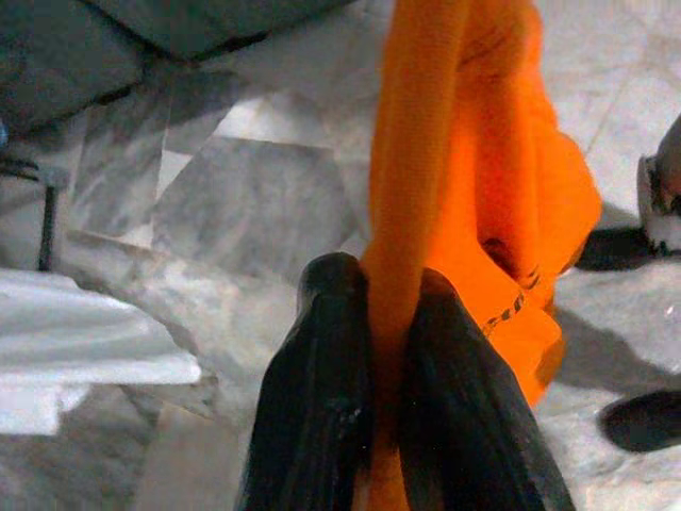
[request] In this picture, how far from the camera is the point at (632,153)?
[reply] Roughly 68.0 cm
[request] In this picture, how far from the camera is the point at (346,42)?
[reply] Roughly 92.8 cm
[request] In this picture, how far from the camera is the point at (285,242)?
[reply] Roughly 86.3 cm
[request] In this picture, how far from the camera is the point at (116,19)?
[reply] Roughly 90.3 cm
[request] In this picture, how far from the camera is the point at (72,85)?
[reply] Roughly 105.2 cm
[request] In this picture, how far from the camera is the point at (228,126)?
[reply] Roughly 98.3 cm
